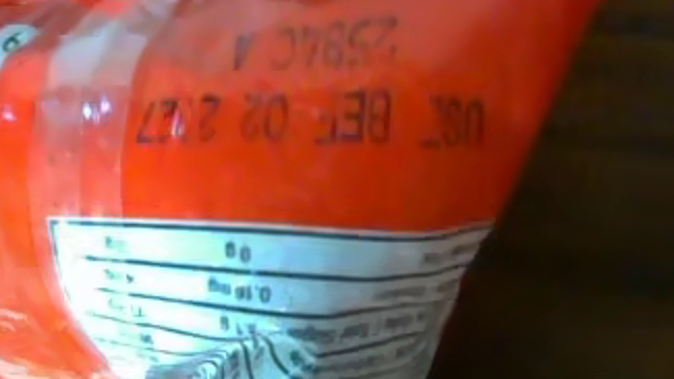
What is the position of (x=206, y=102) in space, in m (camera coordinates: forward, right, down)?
(0.067, -0.013, -0.009)

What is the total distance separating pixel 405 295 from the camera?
0.067 metres

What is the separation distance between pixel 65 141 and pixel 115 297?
0.019 meters

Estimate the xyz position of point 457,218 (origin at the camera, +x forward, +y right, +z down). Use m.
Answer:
(0.066, 0.011, 0.003)

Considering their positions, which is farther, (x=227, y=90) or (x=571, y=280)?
(x=571, y=280)

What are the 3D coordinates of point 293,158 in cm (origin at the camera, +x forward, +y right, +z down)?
(6.4, -0.4, -0.3)

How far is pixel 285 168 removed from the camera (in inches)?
2.52

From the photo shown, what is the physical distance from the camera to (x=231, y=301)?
0.221 ft

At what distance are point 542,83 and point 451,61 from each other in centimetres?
1.1

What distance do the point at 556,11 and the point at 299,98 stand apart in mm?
26

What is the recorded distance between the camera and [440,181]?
0.211 ft

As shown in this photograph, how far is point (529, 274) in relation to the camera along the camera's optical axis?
0.090m

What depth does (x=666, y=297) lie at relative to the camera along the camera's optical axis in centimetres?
8.4

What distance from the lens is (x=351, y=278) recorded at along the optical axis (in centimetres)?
6.5

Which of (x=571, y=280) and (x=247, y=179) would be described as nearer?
(x=247, y=179)

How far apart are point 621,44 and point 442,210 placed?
0.108 ft

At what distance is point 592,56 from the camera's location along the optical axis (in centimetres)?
8.4

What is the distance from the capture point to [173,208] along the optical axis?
0.067 m

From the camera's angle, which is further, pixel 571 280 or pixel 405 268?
pixel 571 280
